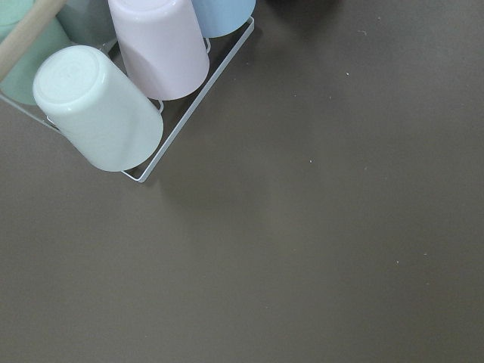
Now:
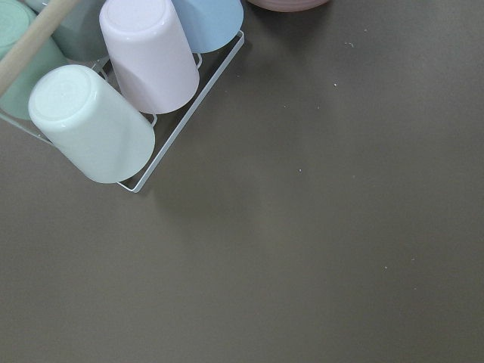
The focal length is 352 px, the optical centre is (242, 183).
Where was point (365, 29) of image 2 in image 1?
[379, 17]
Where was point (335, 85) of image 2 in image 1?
[347, 74]
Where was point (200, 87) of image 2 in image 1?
[209, 74]
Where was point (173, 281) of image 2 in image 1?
[179, 273]
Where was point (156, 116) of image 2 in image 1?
[164, 103]
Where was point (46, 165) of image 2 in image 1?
[49, 153]
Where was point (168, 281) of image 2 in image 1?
[174, 273]
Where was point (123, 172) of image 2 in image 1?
[129, 161]
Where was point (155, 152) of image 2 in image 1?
[162, 140]
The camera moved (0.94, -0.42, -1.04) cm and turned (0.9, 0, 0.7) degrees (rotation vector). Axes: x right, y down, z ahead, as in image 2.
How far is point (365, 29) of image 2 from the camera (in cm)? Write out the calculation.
In image 1: (379, 17)
Lens distortion: small
With the camera's turn undone = (379, 17) rotated by (-0.9, 0, -0.7) degrees = (376, 22)
Disparity in x = 376 - 365 = 11 px
Pixels from centre = 376 - 242 = 134 px
Depth = (focal length * move right - pixels from centre * move ahead) / disparity = (352 * 0.94 - 134 * (-1.04)) / 11 = (330.88 - (-139.36)) / 11 = 470.24 / 11 = 42.7 cm
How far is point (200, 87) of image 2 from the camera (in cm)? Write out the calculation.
In image 1: (209, 74)
Lens distortion: small
With the camera's turn undone = (209, 74) rotated by (-0.9, 0, -0.7) degrees = (208, 80)
Disparity in x = 208 - 200 = 8 px, too small to triangulate
Depth ≈ 41.4 cm
